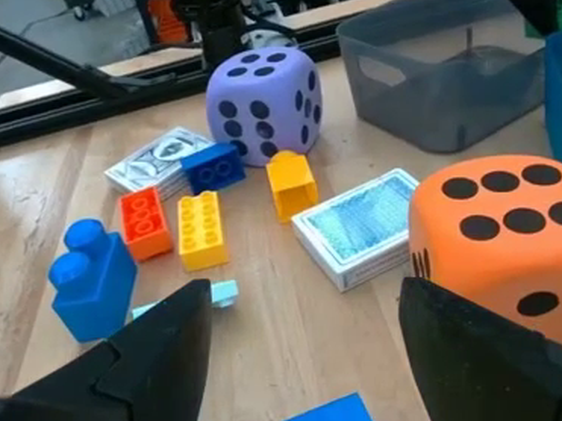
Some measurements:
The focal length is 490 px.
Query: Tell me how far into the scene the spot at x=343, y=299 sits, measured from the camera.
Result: Around 0.307 meters.
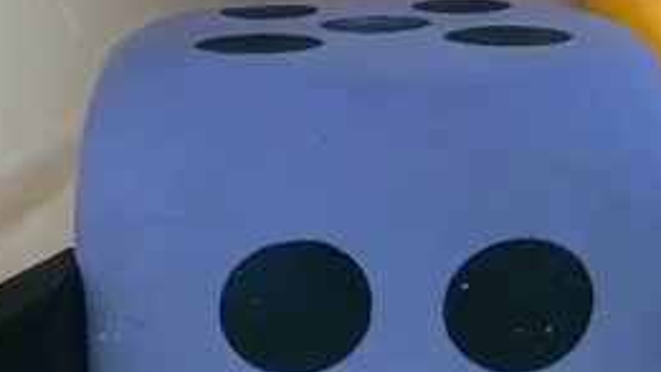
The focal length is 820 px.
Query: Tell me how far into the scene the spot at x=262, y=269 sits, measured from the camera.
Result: Around 0.088 meters.
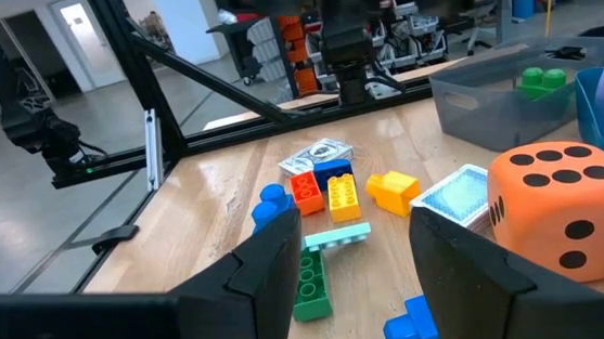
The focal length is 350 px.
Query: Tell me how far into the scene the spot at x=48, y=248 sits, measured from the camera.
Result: Around 2.325 meters.
